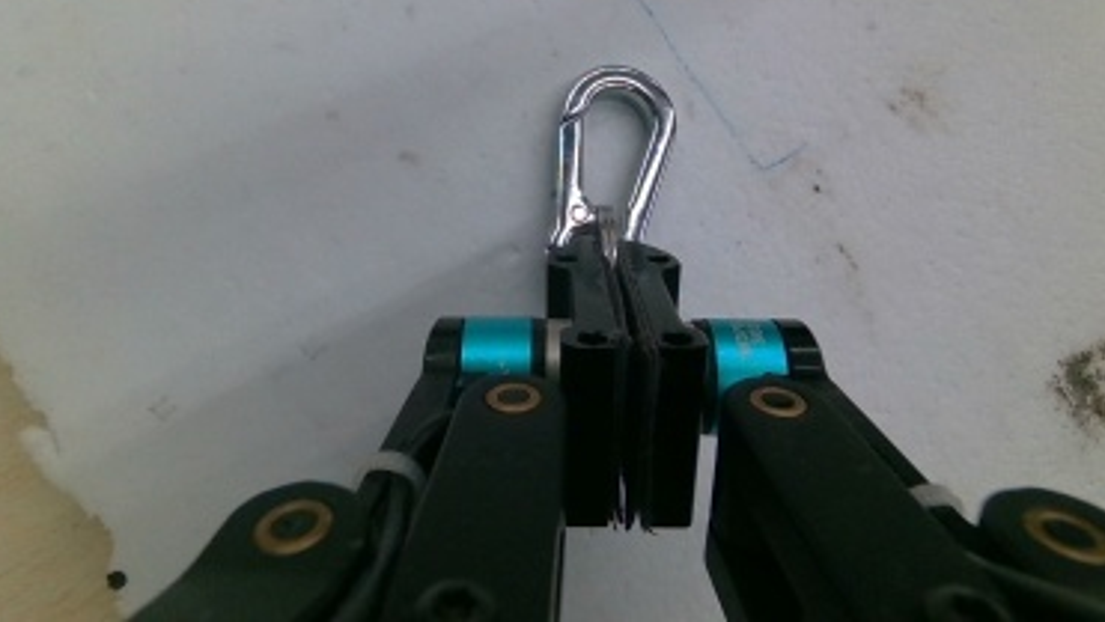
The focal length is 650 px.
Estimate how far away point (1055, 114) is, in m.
0.153
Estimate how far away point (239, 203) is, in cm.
11.9
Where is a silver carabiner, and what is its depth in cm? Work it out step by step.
Position in the image: (621, 81)
Edges: (557, 149), (662, 171)
Size in pixels = √((662 − 557)² + (171 − 149)²) = 107 px
Actual size ≈ 2.2 cm
Depth = focal length × actual size / size in pixels = 650 × 2.2 / 107 = 13.4 cm
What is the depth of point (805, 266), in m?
0.135
